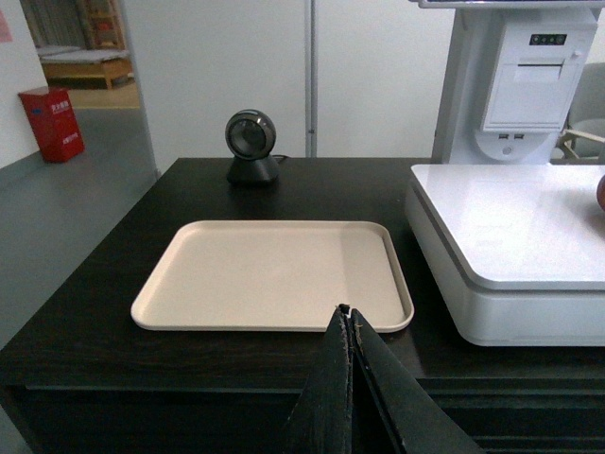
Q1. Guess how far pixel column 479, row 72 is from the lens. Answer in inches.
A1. 22.3 inches

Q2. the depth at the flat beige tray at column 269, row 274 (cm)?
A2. 48.3 centimeters

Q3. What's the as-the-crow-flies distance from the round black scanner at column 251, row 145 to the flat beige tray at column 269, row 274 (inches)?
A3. 12.2 inches

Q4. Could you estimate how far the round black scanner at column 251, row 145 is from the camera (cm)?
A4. 69.9 centimeters

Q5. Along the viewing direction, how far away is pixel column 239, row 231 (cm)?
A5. 57.7 centimeters

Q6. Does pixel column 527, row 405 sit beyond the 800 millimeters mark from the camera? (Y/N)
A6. N

